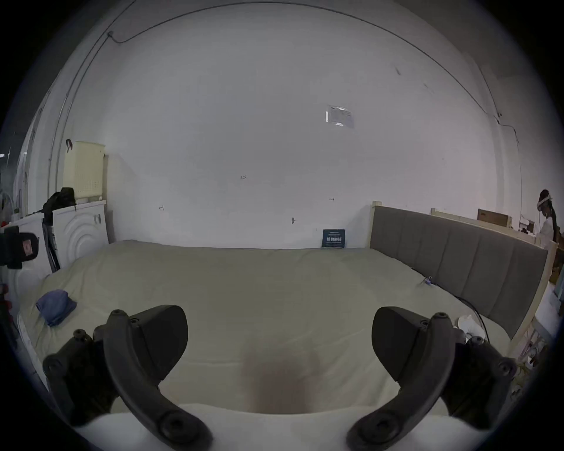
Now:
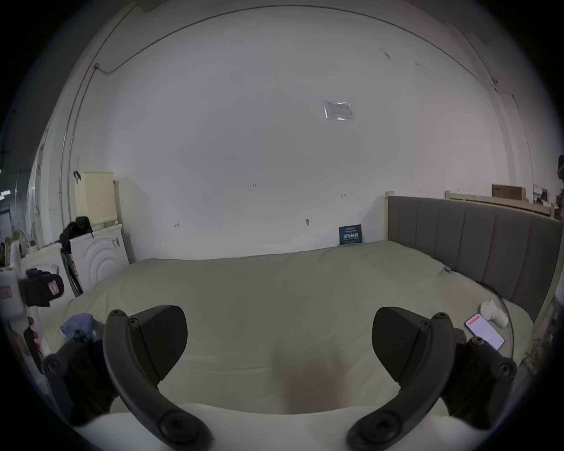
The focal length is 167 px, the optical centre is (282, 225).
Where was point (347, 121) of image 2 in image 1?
[346, 128]
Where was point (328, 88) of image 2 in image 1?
[333, 92]
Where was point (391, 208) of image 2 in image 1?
[376, 218]
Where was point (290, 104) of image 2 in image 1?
[293, 102]
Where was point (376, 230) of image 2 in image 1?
[359, 236]
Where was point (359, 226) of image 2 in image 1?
[343, 231]
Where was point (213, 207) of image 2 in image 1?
[199, 194]
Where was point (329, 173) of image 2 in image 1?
[320, 176]
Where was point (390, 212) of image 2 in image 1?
[375, 221]
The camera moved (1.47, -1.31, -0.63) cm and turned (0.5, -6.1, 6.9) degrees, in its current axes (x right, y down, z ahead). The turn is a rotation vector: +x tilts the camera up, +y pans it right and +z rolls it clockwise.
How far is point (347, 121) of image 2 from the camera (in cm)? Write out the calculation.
Same point in image 1: (346, 128)
Lens distortion: too large to triangulate
Estimated depth ≈ 99.4 cm
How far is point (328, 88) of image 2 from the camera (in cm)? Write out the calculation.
Same point in image 1: (333, 92)
Lens distortion: too large to triangulate
Estimated depth ≈ 94.1 cm
